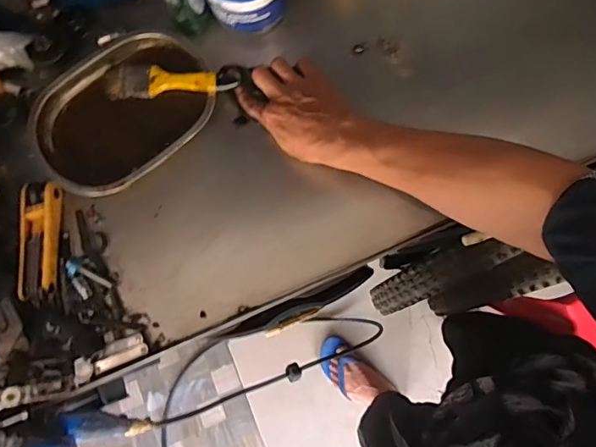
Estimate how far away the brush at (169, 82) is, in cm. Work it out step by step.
Edges: (104, 83), (244, 79)
Actual span parallel to the image plane ≈ 17.1 cm
Span in the image = √((244 - 104)² + (83 - 79)²) = 140 px
Focal length ≈ 480 px
Depth = focal length · actual span / span in the image = 480 · 17.1 / 140 = 58.6 cm
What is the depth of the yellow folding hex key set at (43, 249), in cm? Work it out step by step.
Edges: (42, 183), (38, 300)
Actual span parallel to the image plane ≈ 13.5 cm
Span in the image = √((42 - 38)² + (300 - 183)²) = 117 px
Depth = focal length · actual span / span in the image = 480 · 13.5 / 117 = 55.4 cm
